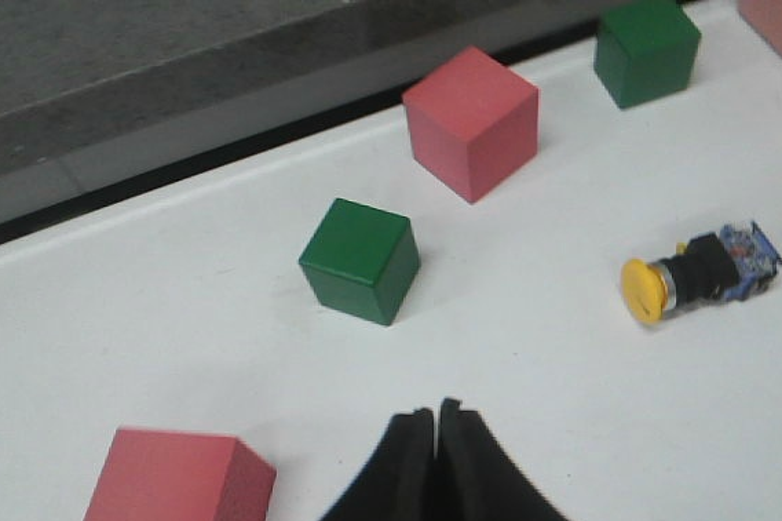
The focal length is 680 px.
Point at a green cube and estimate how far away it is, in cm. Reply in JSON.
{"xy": [358, 262], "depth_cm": 36.3}
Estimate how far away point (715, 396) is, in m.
0.35
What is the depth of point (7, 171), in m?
0.41
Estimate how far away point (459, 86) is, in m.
0.40
